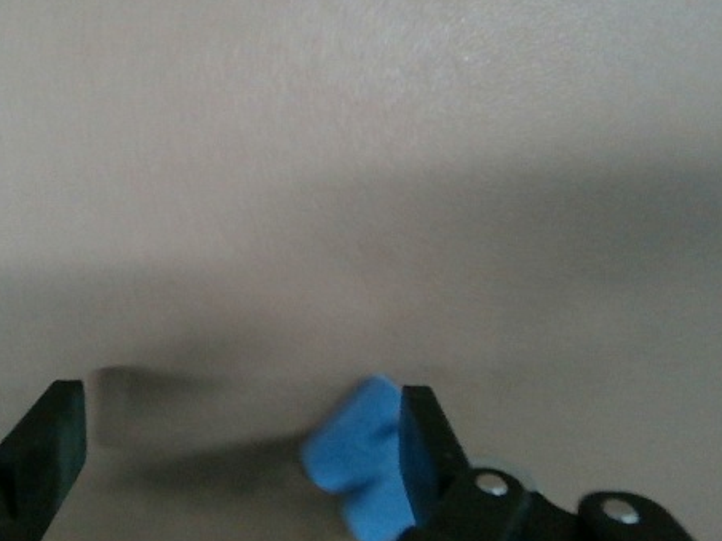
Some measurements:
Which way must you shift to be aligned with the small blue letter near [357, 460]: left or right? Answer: right
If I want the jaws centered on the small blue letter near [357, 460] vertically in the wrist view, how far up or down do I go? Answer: down: 0.5 cm
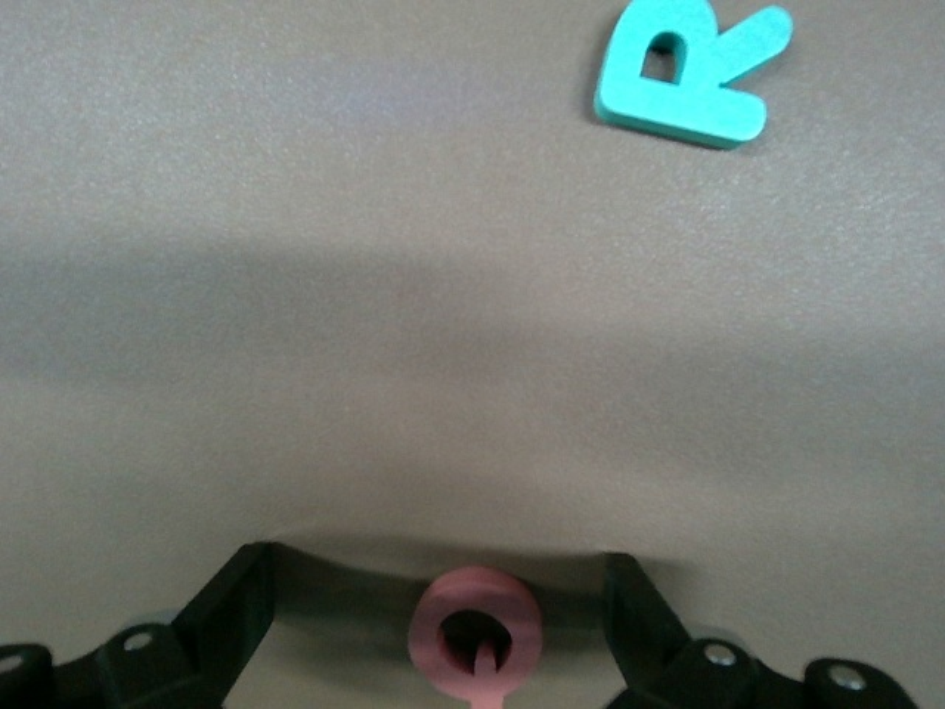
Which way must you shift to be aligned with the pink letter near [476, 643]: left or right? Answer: right
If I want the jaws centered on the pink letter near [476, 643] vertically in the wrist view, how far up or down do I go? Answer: down: 0.7 cm
